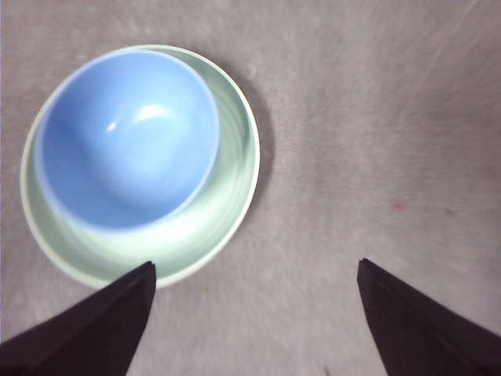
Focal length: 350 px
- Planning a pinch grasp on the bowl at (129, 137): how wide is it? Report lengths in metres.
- The breadth of the bowl at (129, 137) is about 0.135 metres.
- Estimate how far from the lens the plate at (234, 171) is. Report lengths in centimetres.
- The camera is separated from the plate at (234, 171) by 29.0 centimetres.
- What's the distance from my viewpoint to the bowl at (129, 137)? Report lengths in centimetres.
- Looking through the camera, the bowl at (129, 137) is about 31.2 centimetres away.
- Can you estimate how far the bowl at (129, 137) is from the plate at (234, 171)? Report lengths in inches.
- The bowl at (129, 137) lies at a distance from the plate at (234, 171) of about 4.0 inches.
